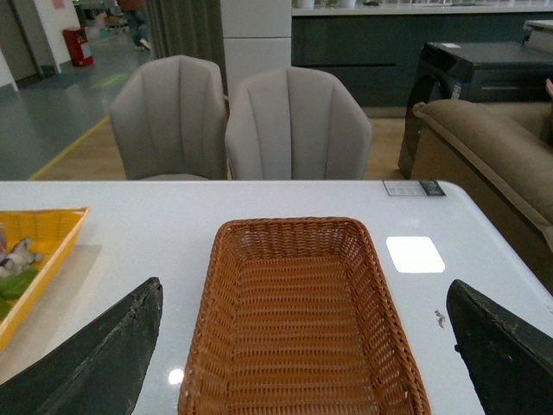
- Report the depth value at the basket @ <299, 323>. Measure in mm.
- 476 mm.
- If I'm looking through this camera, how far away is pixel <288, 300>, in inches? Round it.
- 20 in.
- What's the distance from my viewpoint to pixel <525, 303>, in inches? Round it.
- 21 in.
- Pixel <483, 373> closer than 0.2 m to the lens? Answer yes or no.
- Yes.
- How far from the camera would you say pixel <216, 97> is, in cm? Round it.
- 122 cm.
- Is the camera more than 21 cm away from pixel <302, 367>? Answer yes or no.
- Yes.
